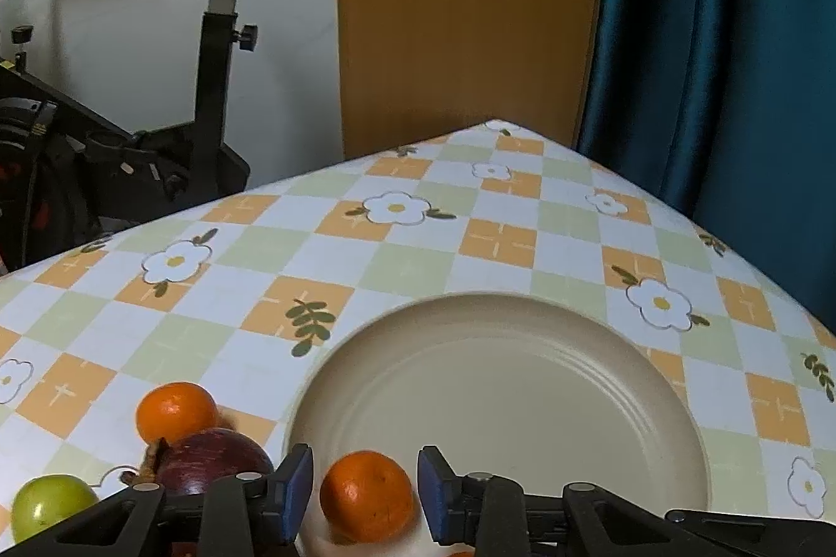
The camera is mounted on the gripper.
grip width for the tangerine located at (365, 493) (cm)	4
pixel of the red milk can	not in this picture
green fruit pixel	(51, 505)
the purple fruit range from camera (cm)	15
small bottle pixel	small bottle not found
